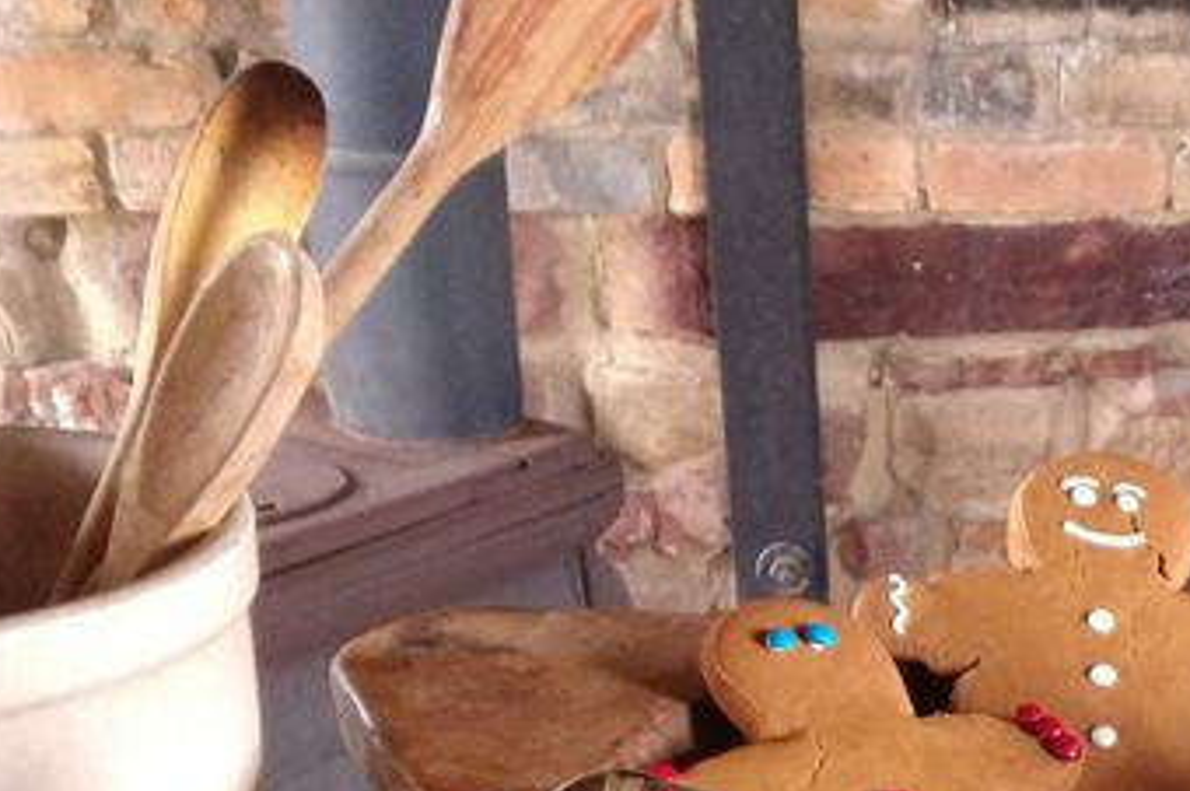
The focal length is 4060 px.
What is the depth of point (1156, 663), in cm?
126.8
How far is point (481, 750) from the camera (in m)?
1.186
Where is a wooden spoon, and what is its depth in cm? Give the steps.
Pixel: (201, 229)
Opposite edges: (54, 600), (292, 68)
Size in pixels = √((292 - 54)² + (600 - 68)²) = 583 px
Actual size ≈ 17.5 cm
Depth = focal length · actual size / size in pixels = 4060 · 17.5 / 583 = 121.9 cm
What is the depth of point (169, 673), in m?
1.188
